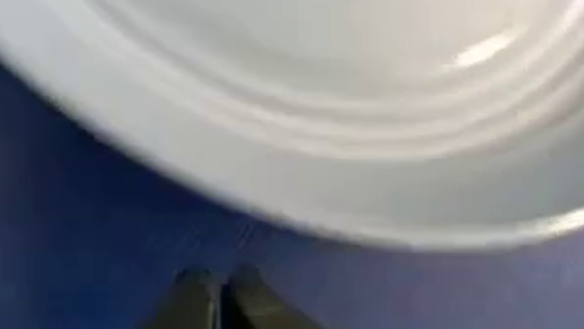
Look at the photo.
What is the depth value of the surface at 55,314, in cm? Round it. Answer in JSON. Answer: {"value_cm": 12}
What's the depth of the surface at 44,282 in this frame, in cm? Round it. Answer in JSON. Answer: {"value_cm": 12}
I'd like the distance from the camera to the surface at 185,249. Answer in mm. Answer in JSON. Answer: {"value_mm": 133}
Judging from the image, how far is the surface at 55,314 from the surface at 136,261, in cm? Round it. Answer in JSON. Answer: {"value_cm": 2}
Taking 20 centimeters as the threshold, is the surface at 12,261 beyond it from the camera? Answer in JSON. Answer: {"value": false}
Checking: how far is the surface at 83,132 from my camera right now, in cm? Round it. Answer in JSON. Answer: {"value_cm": 13}
